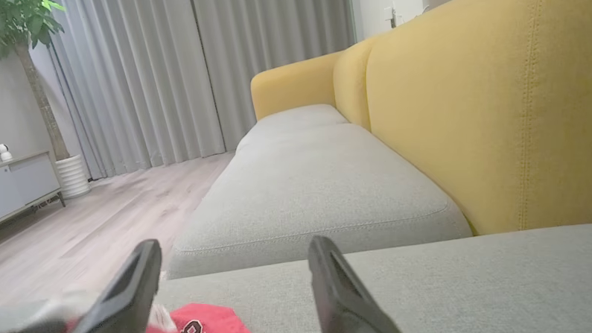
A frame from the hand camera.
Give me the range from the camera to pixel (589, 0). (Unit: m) approx. 0.52 meters
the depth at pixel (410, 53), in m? approx. 0.99 meters
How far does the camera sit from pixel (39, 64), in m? approx. 3.40 meters
